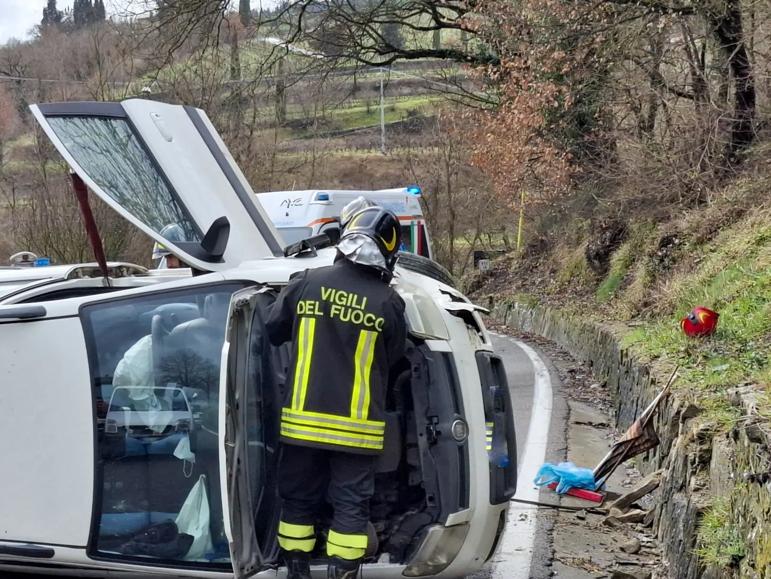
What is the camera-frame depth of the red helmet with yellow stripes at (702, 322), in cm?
832.0
